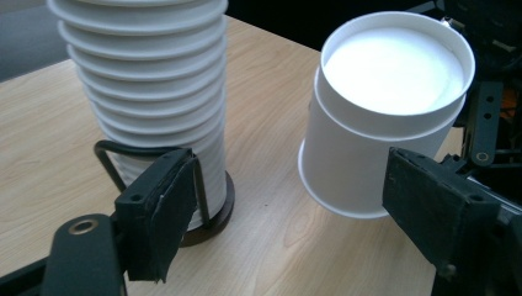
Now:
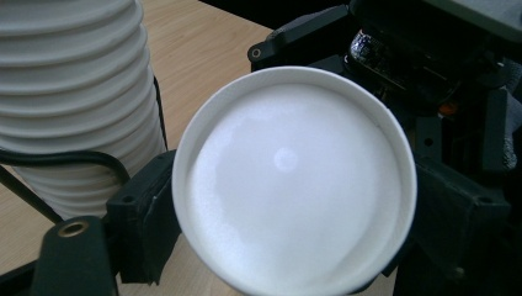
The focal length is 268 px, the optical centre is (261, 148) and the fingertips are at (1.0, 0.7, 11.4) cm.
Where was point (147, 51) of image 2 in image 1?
[223, 55]
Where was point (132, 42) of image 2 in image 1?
[218, 45]
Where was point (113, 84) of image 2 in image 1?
[204, 77]
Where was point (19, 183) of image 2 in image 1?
[114, 169]
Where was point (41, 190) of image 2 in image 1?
[131, 178]
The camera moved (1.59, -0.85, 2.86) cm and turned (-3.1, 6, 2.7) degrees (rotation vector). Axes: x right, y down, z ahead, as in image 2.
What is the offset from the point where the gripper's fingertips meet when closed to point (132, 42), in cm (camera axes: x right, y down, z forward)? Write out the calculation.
In image 1: (218, 45)
Lens distortion: small
Without the rotation = (218, 45) rotated by (3.1, -6, -2.7) degrees = (182, 28)
Disparity in x = 182 - 132 = 50 px
Pixels from centre = 182 - 261 = -79 px
Depth = (focal length · move right - pixels from centre · move ahead) / disparity = (268 · 1.59 - (-79) · 2.86) / 50 = (426.12 - (-225.94)) / 50 = 652.06 / 50 = 13.0 cm
Right of the camera = (x - centre x) · depth / focal length = (132 - 261) · 13.0 / 268 = -6.3 cm
Down from the camera = (y - centre y) · depth / focal length = (42 - 148) · 13.0 / 268 = -5.1 cm
Offset = (right, down, depth) - fingertips = (-6.3, -5.1, 13.0) - (1.0, 0.7, 11.4) = (-7.3, -5.8, 1.6) cm
Between the fingers? no
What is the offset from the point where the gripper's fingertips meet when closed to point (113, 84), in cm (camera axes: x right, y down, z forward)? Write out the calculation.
In image 1: (204, 77)
Lens distortion: small
Without the rotation = (204, 77) rotated by (3.1, -6, -2.7) degrees = (169, 62)
Disparity in x = 169 - 113 = 56 px
Pixels from centre = 169 - 261 = -92 px
Depth = (focal length · move right - pixels from centre · move ahead) / disparity = (268 · 1.59 - (-92) · 2.86) / 56 = (426.12 - (-263.12)) / 56 = 689.24 / 56 = 12.3 cm
Right of the camera = (x - centre x) · depth / focal length = (113 - 261) · 12.3 / 268 = -6.8 cm
Down from the camera = (y - centre y) · depth / focal length = (84 - 148) · 12.3 / 268 = -2.9 cm
Offset = (right, down, depth) - fingertips = (-6.8, -2.9, 12.3) - (1.0, 0.7, 11.4) = (-7.8, -3.6, 0.9) cm
Between the fingers? no
